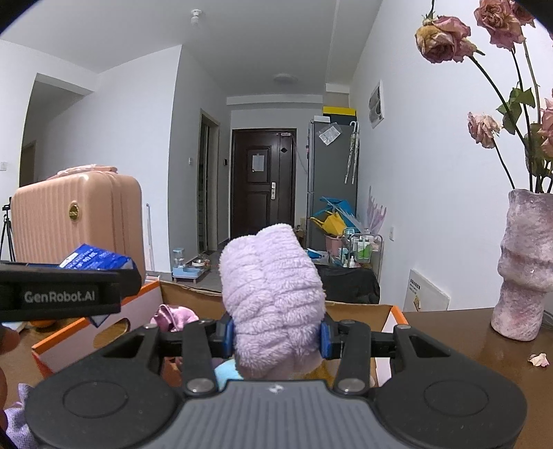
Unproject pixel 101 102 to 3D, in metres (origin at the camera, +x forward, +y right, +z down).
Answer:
(2.245, -2.194, -1.830)

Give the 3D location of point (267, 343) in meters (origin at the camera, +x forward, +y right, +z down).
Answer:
(0.100, -0.004, 0.038)

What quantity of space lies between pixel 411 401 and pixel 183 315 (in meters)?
0.275

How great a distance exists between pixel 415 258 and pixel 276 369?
4.332ft

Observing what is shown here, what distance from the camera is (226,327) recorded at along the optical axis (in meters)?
0.105

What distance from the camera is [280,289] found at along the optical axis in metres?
0.113

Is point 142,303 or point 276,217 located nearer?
point 142,303

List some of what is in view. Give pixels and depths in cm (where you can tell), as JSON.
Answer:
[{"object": "pink cloth", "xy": [173, 316], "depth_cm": 27.2}, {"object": "brown table", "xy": [484, 359]}, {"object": "lilac cloth", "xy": [19, 414]}, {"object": "pink vase", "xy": [525, 263]}, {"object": "open cardboard box", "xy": [194, 294], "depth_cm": 33.5}, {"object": "fluffy lilac towel", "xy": [273, 297], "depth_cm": 11.1}]

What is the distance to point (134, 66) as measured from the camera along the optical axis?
2.129 meters

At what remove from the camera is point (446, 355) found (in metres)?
0.064

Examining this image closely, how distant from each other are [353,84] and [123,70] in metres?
2.873

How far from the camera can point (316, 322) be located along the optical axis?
109 mm

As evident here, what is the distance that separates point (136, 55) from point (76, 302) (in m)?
3.456

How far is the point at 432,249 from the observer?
1.023 meters

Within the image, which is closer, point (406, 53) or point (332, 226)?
point (406, 53)

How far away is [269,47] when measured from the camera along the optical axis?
2302 mm

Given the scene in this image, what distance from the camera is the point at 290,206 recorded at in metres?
4.553

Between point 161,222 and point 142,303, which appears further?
point 161,222
